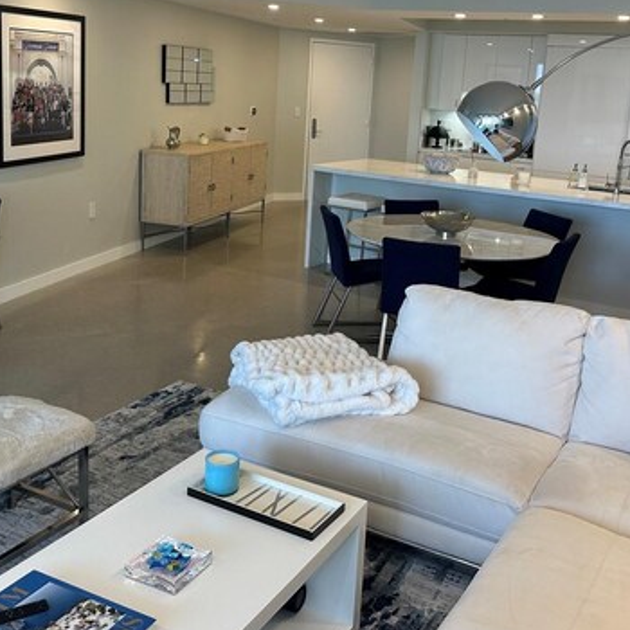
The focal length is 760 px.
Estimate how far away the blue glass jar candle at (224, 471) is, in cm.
210.9
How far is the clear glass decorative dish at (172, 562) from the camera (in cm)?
179.6
